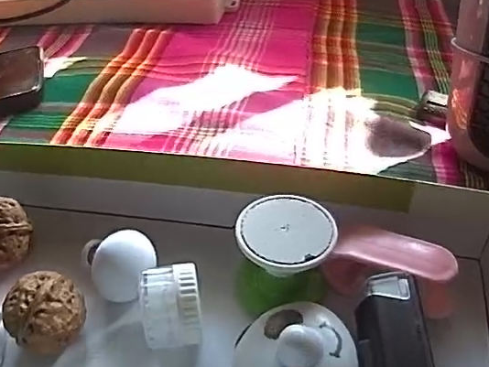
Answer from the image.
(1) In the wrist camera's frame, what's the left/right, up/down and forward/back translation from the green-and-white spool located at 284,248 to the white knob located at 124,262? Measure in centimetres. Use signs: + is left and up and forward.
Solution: 5.3, -0.5, 1.3
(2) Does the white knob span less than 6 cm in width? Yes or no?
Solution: yes
